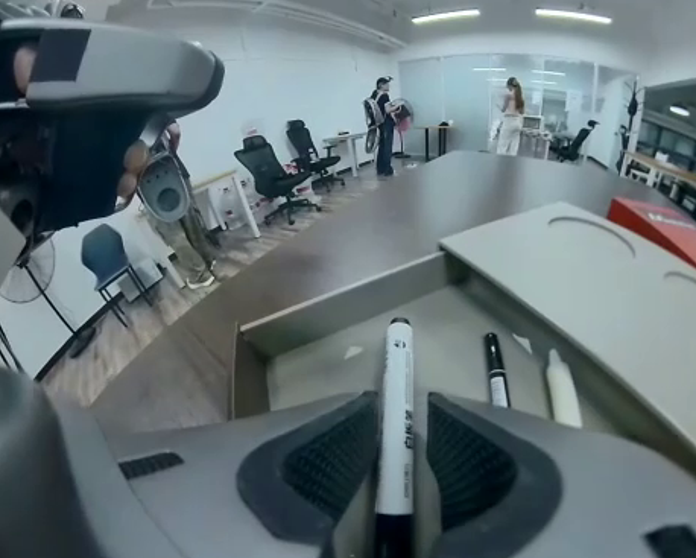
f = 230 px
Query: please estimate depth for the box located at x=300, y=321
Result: The box located at x=300, y=321 appears at a camera distance of 0.15 m.
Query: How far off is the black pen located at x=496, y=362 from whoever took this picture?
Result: The camera is separated from the black pen located at x=496, y=362 by 0.11 m.
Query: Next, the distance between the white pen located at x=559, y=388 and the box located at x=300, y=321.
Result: Straight-line distance, the white pen located at x=559, y=388 to the box located at x=300, y=321: 0.16 m.
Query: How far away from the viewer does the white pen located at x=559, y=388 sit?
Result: Looking through the camera, the white pen located at x=559, y=388 is about 0.08 m away.
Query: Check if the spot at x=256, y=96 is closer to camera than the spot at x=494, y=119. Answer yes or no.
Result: Yes.
